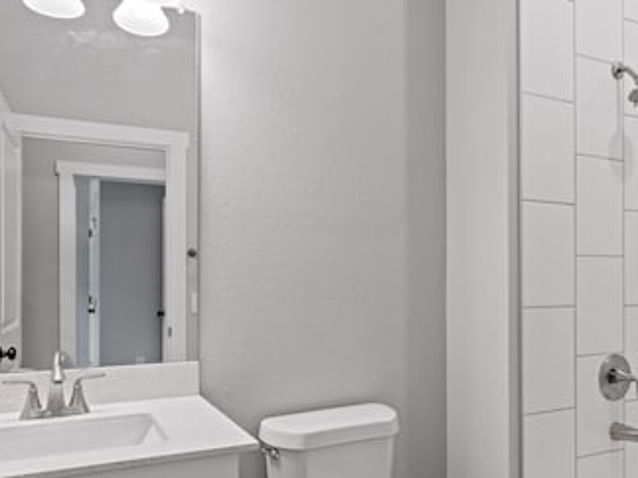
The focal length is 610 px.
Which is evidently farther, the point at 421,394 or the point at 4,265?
the point at 421,394

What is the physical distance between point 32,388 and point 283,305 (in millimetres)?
688

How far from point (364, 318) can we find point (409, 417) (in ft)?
1.23

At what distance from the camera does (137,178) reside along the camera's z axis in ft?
5.56

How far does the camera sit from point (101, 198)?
5.48 feet

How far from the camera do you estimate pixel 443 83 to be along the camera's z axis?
2.10m

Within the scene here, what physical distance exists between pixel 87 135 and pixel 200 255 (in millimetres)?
425

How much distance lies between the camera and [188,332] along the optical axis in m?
1.71

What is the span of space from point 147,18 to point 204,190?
0.47 metres

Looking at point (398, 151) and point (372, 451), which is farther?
point (398, 151)

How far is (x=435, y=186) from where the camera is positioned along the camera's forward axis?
2.07 meters

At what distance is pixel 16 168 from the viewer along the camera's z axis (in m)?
1.59

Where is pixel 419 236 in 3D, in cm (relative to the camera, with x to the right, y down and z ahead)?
(34, -1, 204)

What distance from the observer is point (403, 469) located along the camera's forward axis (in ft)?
6.48

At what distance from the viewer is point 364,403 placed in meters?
1.91

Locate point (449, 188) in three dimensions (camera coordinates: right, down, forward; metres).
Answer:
(0.44, -0.17, 2.07)

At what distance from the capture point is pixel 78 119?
165 centimetres

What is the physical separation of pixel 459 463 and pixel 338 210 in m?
0.92

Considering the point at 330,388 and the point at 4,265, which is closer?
the point at 4,265

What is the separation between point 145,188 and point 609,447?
5.40 ft

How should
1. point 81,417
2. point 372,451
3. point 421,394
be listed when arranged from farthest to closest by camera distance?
point 421,394, point 372,451, point 81,417

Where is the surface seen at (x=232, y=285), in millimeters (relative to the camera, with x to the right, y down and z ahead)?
(-245, 136, 1771)

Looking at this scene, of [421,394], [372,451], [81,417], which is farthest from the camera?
[421,394]
